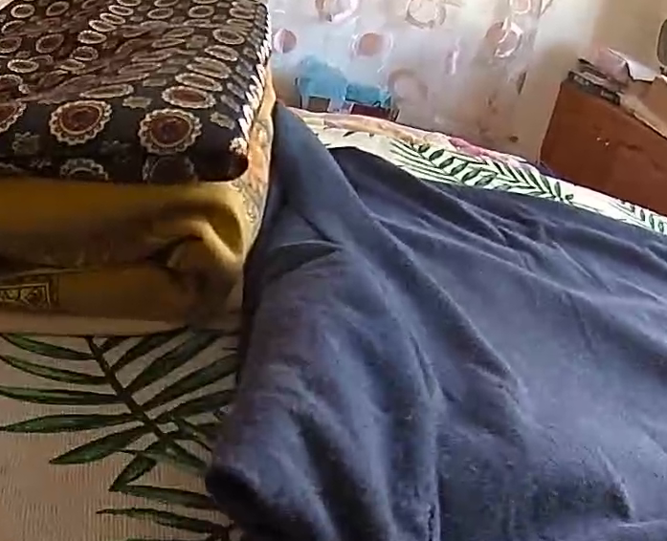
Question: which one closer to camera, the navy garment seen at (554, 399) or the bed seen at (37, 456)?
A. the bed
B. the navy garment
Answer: A

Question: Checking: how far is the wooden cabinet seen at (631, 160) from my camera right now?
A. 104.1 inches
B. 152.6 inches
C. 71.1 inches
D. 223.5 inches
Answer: C

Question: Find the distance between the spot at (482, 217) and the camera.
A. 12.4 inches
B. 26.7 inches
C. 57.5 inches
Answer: A

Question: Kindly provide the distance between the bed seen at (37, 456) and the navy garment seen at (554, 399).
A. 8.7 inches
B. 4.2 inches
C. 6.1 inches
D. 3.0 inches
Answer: C

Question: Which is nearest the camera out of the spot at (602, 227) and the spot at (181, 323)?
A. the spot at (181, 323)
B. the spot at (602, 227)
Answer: A

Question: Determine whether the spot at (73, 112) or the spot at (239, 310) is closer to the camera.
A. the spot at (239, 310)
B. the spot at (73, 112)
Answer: B

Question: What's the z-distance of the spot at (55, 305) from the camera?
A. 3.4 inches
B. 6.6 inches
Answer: B

